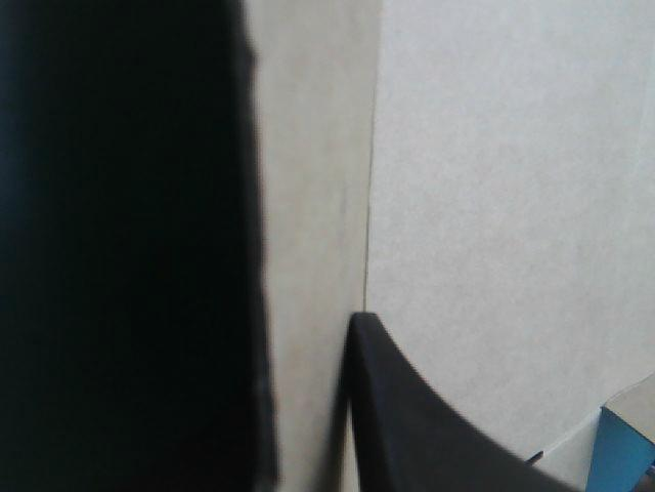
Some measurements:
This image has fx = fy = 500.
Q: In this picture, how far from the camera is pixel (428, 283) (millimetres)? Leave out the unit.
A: 159
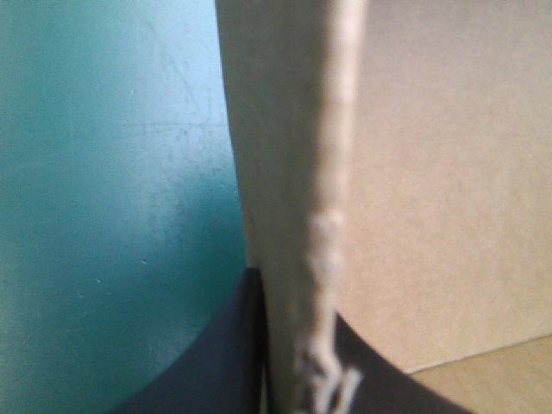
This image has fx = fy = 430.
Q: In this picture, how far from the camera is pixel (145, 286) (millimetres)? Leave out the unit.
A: 290
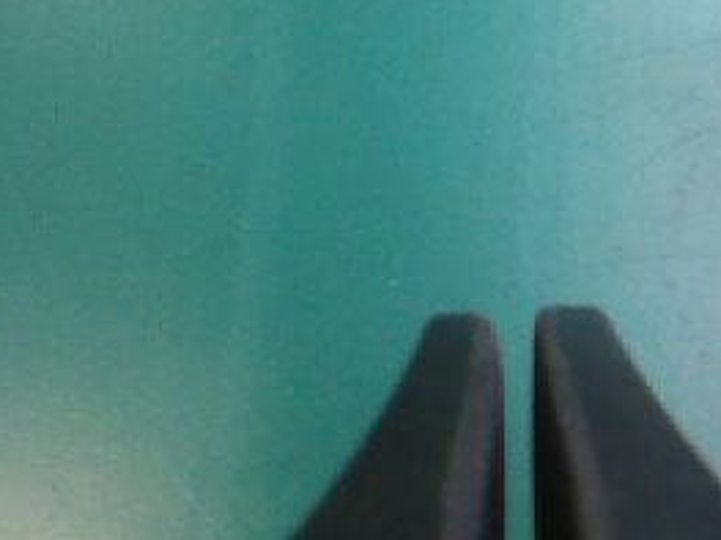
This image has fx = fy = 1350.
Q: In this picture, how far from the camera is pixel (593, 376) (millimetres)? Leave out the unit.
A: 103
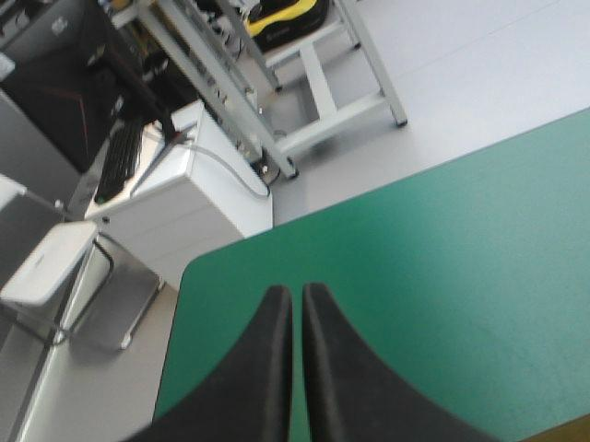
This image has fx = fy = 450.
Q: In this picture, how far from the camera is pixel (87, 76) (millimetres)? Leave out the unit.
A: 1164
